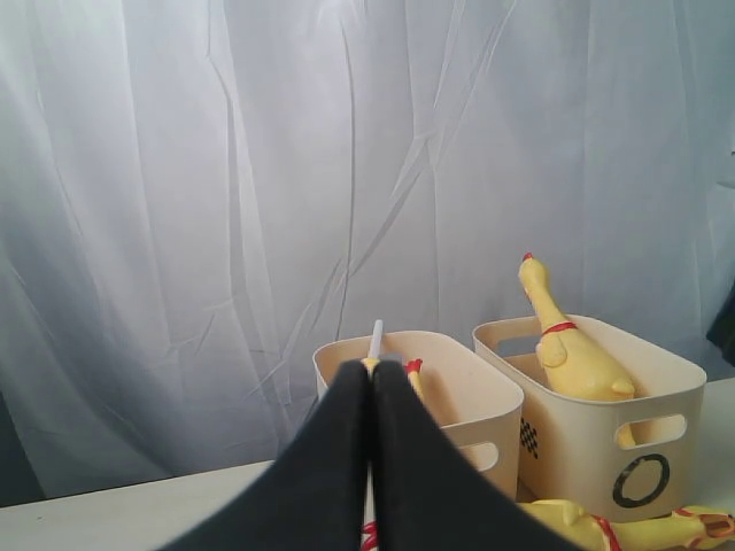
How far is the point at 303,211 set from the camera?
2.625 ft

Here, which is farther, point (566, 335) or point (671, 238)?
point (671, 238)

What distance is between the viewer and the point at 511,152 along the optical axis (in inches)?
33.08

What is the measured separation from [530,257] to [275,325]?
0.382 meters

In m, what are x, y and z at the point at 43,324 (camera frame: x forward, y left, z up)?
(0.818, 0.462, -0.107)

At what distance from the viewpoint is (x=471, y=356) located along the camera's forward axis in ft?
2.130

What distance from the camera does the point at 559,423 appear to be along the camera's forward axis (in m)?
0.539

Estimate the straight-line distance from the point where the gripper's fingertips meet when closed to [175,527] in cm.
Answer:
56.8

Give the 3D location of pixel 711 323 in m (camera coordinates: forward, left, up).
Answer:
(0.979, -0.591, -0.127)

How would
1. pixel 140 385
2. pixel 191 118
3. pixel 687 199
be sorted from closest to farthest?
1. pixel 191 118
2. pixel 140 385
3. pixel 687 199

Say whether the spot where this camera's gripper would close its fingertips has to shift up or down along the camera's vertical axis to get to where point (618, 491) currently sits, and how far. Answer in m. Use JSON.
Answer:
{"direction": "down", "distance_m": 0.194}

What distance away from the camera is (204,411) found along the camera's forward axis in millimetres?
851

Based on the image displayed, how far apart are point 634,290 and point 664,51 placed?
37.3 cm

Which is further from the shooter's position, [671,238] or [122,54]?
[671,238]

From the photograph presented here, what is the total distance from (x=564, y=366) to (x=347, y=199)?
364 millimetres

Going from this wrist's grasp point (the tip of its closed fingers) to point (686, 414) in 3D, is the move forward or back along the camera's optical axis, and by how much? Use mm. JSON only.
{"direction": "forward", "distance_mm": 403}

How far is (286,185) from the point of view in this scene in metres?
0.787

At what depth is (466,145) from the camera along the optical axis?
82.4 cm

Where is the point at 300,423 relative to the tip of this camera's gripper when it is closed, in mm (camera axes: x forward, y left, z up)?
(756, 103, -236)

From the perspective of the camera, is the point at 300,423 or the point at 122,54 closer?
the point at 122,54

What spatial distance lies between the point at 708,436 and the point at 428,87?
577mm

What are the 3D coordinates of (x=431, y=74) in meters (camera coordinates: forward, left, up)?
(0.789, -0.091, 0.244)

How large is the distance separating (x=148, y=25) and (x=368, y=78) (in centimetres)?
28.4

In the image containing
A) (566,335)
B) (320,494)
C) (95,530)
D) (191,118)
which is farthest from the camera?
(191,118)

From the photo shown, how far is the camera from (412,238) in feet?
2.758

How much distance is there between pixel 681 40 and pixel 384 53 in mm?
450

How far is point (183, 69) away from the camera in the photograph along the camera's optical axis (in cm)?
73.0
